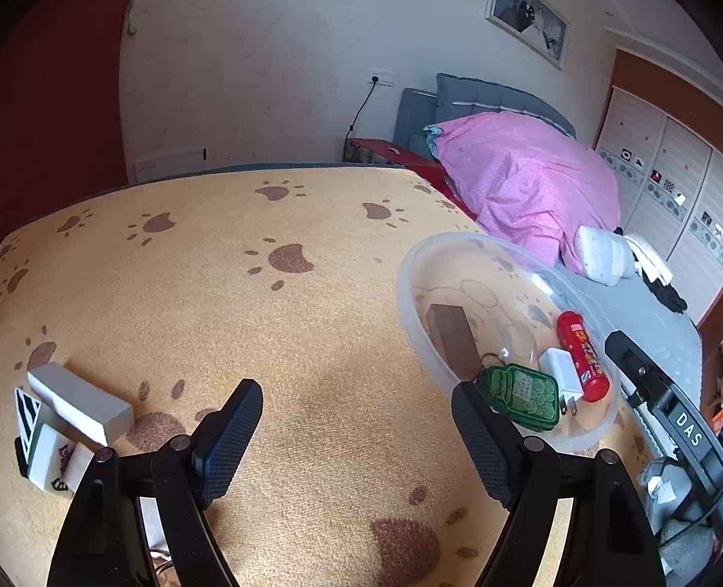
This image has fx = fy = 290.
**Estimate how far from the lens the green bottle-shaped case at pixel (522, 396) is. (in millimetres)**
164 millimetres

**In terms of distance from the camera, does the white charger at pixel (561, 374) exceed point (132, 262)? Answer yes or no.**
No

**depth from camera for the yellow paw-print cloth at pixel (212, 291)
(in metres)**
0.205 metres

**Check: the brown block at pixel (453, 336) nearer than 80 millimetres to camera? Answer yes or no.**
No

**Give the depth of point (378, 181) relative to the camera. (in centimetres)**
41.9 centimetres

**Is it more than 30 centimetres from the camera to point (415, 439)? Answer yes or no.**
No

